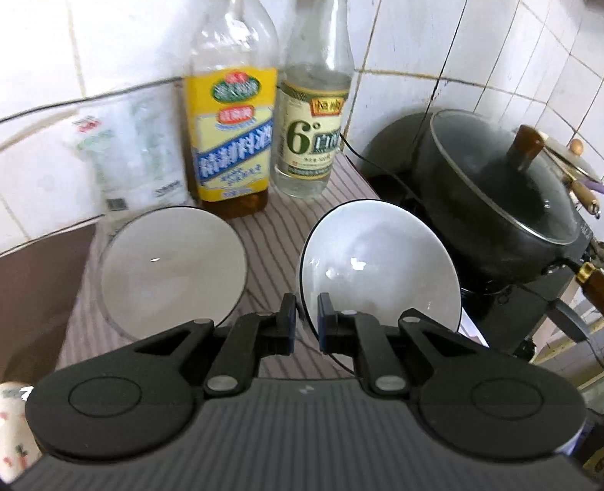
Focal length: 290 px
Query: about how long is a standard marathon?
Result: about 42.2 kilometers
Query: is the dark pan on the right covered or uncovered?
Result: covered with a glass lid
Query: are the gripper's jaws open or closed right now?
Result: they're open
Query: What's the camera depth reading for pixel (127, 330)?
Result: 165 millimetres
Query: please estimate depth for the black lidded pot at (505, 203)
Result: 230 millimetres
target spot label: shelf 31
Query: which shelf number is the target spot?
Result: the target spot is shelf 31.
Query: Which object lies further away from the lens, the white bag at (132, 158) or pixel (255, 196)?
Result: pixel (255, 196)
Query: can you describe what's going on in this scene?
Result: a black gripper is reaching over a striped surface in a kitchen, with two round white dishes in front of it. behind them are two bottles and a clear and white plastic bag against a white tiled wall. a dark lidded pan sits on the stove to the right.
